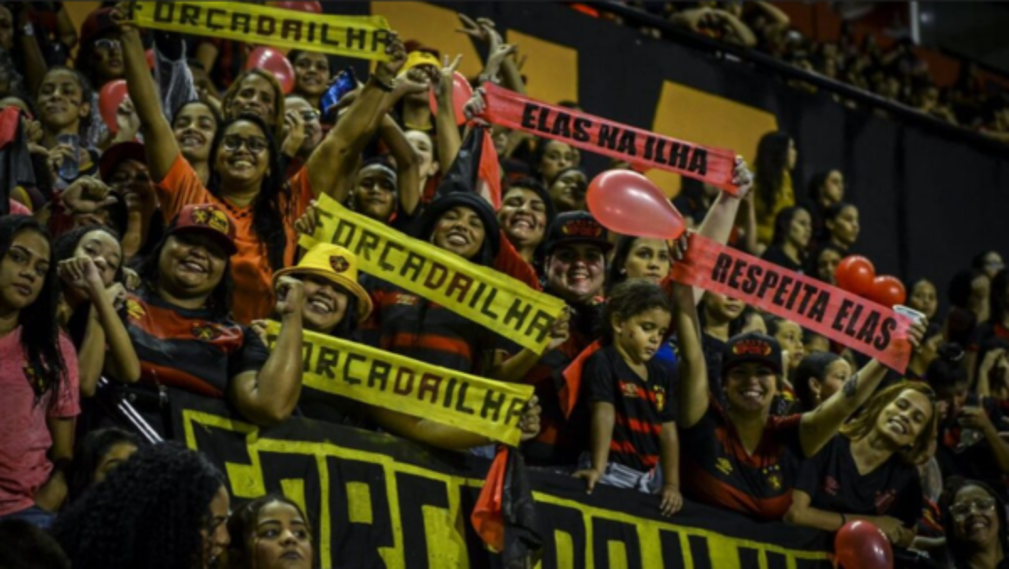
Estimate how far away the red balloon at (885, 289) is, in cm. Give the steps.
Endpoints: (870, 291), (906, 291)
Physical size: about 19.8 cm
Size in pixels = 906 - 870 = 36 px
Focal length: about 2970 px
Distance from the camera = focal length * physical size / size in pixels = 2970 * 19.8 / 36 = 1633.5 cm
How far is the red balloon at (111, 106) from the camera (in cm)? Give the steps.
Endpoints: (125, 80), (110, 132)
Physical size: about 24.1 cm
Size in pixels = sqrt((125 - 110)^2 + (132 - 80)^2) = 54 px
Distance from the camera = focal length * physical size / size in pixels = 2970 * 24.1 / 54 = 1325.5 cm
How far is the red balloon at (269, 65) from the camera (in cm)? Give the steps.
Endpoints: (248, 54), (294, 84)
Physical size: about 26.4 cm
Size in pixels = sqrt((294 - 248)^2 + (84 - 54)^2) = 55 px
Distance from the camera = focal length * physical size / size in pixels = 2970 * 26.4 / 55 = 1425.6 cm
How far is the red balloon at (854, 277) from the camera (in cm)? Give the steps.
Endpoints: (834, 274), (875, 274)
Physical size: about 23.5 cm
Size in pixels = 875 - 834 = 41 px
Distance from the camera = focal length * physical size / size in pixels = 2970 * 23.5 / 41 = 1702.3 cm
